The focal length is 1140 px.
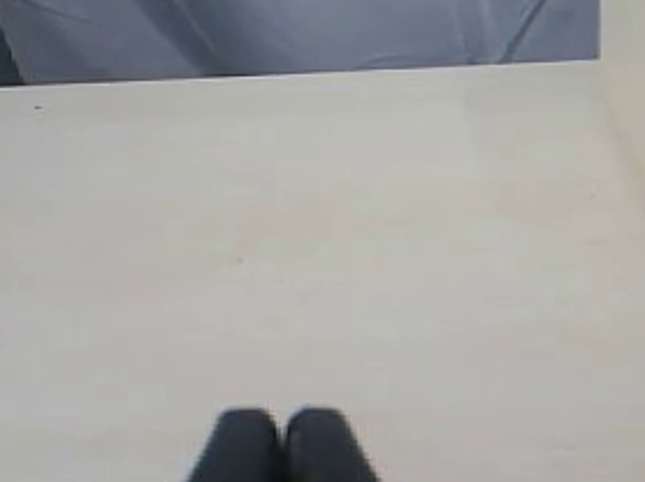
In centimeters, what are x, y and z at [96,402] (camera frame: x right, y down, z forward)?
(-8.6, 6.1, 43.4)

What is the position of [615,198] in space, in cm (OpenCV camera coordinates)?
(13.8, -2.0, 54.4)

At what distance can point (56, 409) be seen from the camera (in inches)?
16.97

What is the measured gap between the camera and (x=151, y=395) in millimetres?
435

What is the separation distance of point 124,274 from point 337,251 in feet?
0.316

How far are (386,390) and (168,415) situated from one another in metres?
0.082

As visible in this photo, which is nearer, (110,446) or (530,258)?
(110,446)

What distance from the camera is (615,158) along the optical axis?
576mm

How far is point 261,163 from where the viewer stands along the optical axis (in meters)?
0.590

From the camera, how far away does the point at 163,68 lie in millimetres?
952

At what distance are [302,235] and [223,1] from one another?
0.395 metres

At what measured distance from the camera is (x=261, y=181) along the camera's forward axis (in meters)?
0.573

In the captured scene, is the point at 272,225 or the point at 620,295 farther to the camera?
the point at 272,225

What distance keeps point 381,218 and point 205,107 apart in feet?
0.539

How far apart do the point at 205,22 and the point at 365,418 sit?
1.791 ft

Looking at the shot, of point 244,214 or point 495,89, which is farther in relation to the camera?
point 495,89

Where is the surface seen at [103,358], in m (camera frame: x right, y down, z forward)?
(-0.088, 0.047, 0.456)

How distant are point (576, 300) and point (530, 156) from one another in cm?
12.5

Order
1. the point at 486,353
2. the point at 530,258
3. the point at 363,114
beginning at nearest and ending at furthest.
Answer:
1. the point at 486,353
2. the point at 530,258
3. the point at 363,114

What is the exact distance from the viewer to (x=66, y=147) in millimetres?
619

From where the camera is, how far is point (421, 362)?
446 mm

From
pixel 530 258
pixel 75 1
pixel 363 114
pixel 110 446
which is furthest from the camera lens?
pixel 75 1

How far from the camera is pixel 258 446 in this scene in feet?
0.347
